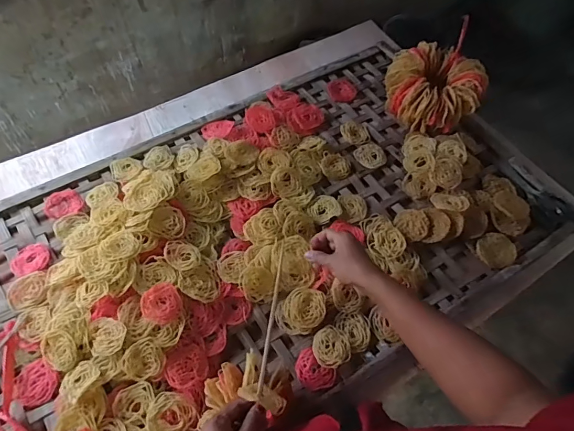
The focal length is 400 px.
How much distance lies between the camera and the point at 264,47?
5.179 feet

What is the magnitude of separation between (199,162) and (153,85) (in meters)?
0.76

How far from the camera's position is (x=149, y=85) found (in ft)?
4.59

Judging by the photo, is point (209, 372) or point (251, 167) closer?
point (209, 372)

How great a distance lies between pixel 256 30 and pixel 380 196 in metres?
1.00

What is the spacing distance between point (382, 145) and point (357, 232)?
0.23 m

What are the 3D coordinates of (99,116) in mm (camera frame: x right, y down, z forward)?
(-646, -340, 1386)

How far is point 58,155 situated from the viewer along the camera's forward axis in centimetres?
83.3

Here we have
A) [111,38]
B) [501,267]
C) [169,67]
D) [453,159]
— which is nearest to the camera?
[501,267]

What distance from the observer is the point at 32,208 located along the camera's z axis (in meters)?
0.76

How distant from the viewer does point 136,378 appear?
606 millimetres

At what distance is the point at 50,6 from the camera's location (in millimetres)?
1071

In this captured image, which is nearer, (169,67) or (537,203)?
(537,203)

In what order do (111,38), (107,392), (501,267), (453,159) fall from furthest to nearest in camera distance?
(111,38) > (453,159) > (501,267) > (107,392)

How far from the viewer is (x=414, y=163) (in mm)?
831

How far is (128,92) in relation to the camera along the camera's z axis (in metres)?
1.38

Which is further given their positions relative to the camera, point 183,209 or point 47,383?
point 183,209

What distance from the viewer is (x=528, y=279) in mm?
754

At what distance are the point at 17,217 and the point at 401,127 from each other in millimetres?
797

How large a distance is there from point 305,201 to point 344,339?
0.888 ft

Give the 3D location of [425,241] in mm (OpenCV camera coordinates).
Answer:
(257, 49, 751)

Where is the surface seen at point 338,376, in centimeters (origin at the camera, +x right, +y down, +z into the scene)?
(8.4, 26.0, 64.9)

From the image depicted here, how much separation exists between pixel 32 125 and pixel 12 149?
0.331 ft
